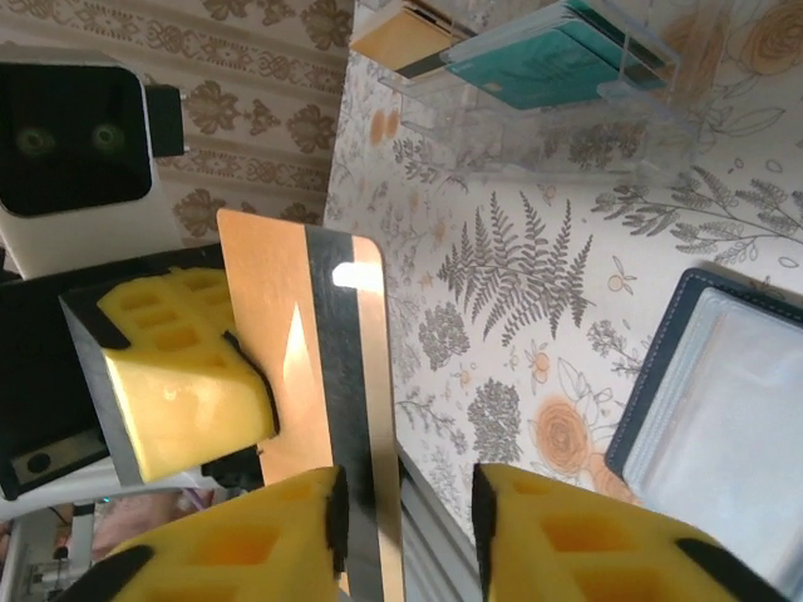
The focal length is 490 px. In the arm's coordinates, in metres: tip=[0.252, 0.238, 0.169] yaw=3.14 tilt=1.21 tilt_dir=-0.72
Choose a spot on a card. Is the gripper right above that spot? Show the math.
Card: pixel (295, 340)
Spot straight below the gripper: (411, 487)
Gap right in the image ≈ -0.004 m
Gap up in the image ≈ 0.027 m
Image right, in the arm's axes = (cos(yaw), sin(yaw)) = (cos(3.14), sin(3.14)) = (-1.000, 0.002)
Image up, in the arm's axes = (-sin(yaw), cos(yaw)) = (-0.002, -1.000)
Move = gap right * image right + gap up * image up = -0.004 * (-1.000, 0.002) + 0.027 * (-0.002, -1.000) = (0.004, -0.027) m
Target = tip + move = (0.252, 0.238) + (0.004, -0.027) = (0.256, 0.211) m
Distance to move = sqrt(0.004^2 + (-0.027)^2) = 0.027 m
Lined up (within 0.02 m)? 0.027 >= 0.02, so no
